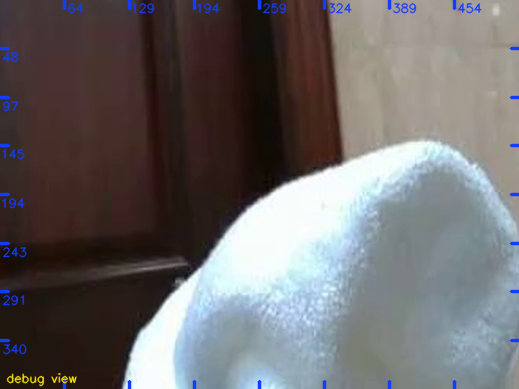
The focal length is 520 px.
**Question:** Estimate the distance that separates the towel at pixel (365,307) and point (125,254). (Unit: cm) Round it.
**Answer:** 56 centimetres.

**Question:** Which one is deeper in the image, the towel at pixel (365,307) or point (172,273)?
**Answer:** Point (172,273).

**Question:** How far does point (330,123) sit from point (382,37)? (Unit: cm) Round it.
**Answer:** 15 centimetres.

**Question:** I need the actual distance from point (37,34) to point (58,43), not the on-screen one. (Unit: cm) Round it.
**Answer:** 3 centimetres.

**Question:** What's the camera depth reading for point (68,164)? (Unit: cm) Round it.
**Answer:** 69 centimetres.

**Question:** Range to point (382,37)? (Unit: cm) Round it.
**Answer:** 77 centimetres.

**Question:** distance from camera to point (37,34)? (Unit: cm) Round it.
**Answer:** 70 centimetres.

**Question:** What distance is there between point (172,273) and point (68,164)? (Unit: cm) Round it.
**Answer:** 18 centimetres.

